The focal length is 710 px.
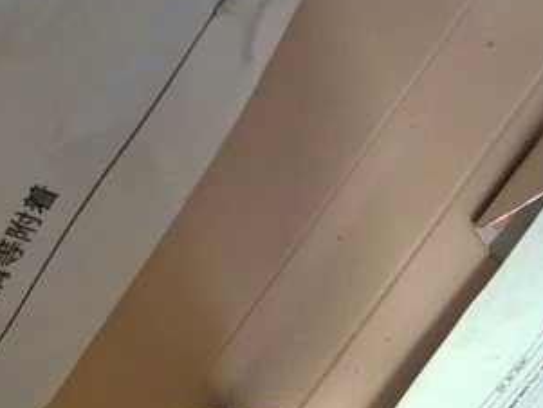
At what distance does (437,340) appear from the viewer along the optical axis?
0.396 feet

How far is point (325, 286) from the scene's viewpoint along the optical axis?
0.300ft

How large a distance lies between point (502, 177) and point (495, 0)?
0.032 metres

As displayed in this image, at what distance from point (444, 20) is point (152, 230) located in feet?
0.130

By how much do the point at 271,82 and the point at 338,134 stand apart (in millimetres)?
14

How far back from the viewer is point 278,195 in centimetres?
7.7

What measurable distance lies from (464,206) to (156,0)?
0.208 feet

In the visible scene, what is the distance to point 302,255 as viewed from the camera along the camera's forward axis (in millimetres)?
85

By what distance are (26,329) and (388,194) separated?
0.047 metres

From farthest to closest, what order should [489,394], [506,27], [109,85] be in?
[489,394], [506,27], [109,85]

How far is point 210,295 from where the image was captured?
0.255 ft

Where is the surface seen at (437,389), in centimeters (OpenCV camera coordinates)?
(3.0, 3.3, 13.1)

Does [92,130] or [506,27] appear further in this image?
[506,27]

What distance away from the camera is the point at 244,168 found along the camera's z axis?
71mm

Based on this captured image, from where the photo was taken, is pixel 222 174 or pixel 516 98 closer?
pixel 222 174

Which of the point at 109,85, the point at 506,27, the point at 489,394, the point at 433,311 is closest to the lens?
the point at 109,85

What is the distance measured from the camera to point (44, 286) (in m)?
0.062

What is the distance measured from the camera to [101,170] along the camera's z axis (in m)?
0.059

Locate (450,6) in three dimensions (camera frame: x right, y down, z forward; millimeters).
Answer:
(19, -22, 78)

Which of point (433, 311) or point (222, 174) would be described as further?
point (433, 311)

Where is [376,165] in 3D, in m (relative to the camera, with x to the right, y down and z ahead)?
(0.012, -0.005, 0.085)

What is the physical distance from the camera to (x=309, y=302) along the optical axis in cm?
9.1

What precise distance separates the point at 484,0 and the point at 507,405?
106 millimetres
